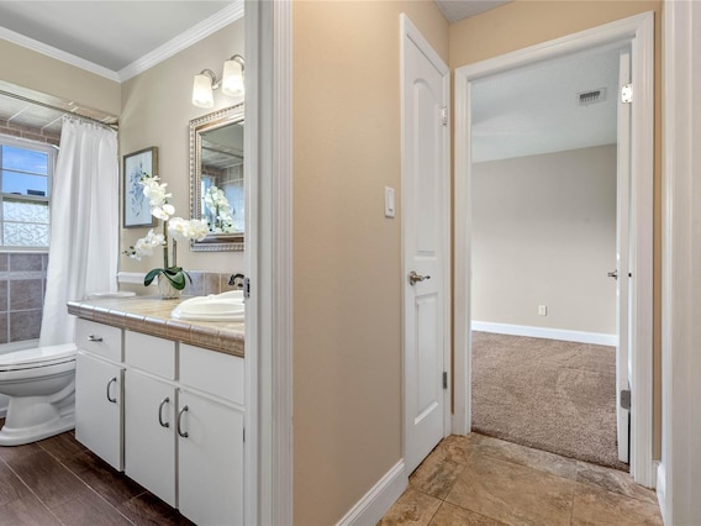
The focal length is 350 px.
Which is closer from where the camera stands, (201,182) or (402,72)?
(402,72)

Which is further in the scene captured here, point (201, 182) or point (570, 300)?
point (570, 300)

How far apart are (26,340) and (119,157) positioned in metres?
1.57

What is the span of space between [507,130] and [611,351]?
8.56 ft

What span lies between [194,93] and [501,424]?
268 centimetres

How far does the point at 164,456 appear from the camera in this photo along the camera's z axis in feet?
4.49

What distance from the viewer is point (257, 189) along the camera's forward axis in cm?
95

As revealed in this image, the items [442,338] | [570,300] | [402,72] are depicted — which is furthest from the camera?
[570,300]

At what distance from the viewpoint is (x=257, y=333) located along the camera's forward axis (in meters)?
0.95

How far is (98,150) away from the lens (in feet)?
8.78

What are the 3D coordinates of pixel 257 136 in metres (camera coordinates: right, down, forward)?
(-0.25, -0.34, 0.95)

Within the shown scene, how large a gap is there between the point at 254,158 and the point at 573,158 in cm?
453

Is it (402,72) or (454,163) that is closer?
(402,72)

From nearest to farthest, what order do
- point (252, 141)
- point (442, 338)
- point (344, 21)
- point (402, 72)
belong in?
point (252, 141) < point (344, 21) < point (402, 72) < point (442, 338)

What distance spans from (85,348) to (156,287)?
80 cm

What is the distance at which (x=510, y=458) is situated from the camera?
69.5 inches

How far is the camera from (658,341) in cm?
151

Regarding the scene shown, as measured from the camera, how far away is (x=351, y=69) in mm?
1234

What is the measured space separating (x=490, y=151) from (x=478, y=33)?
8.71 ft

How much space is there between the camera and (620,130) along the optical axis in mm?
1682

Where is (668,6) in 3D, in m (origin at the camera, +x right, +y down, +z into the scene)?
(1.15, -0.93, 1.25)

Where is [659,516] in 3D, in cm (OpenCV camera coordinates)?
(120, 99, 135)

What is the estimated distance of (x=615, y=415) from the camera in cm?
219
